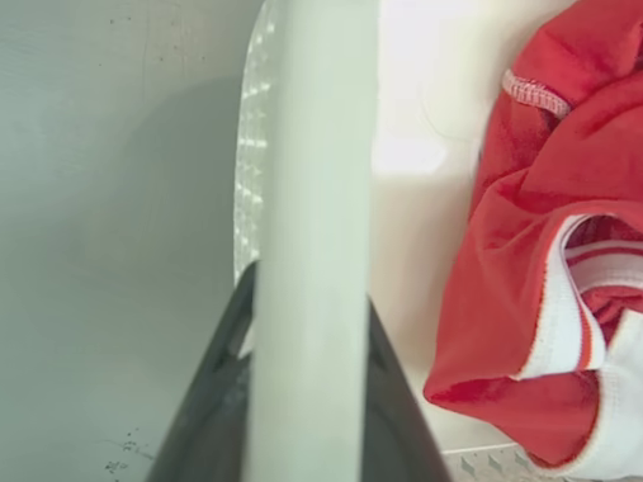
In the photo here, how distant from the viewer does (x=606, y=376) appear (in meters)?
0.195

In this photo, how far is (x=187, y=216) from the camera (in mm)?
207

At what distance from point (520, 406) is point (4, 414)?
16.6cm

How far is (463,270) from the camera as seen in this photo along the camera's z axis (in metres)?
0.199

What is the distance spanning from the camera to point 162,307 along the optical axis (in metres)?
0.211

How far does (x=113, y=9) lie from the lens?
0.611ft

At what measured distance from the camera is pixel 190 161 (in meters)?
0.204

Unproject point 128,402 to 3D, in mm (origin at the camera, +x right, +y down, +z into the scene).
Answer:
(-67, 56, 214)

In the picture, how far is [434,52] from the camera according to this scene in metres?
0.216

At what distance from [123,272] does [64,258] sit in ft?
0.063

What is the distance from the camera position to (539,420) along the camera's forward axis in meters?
0.198

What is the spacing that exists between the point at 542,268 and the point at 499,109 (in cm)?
7.4

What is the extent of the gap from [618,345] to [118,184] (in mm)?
162

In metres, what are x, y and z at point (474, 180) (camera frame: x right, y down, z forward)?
(0.055, -0.021, 0.226)

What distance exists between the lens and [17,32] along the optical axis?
17.9 centimetres

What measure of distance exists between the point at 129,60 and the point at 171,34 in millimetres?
16

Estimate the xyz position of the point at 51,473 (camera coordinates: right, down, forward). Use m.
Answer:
(-0.092, 0.080, 0.211)
